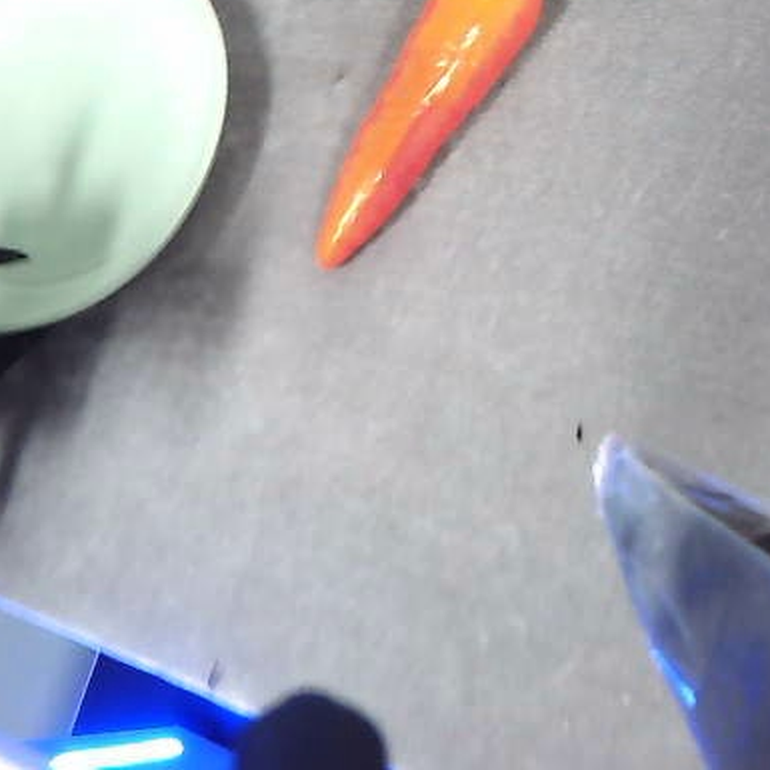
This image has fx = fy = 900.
Operator: Per the end effector's camera, does it need to go up or down to point at the carrot @ (x=433, y=91)? If something is missing from the image, reply "can't see it".
Robot: up
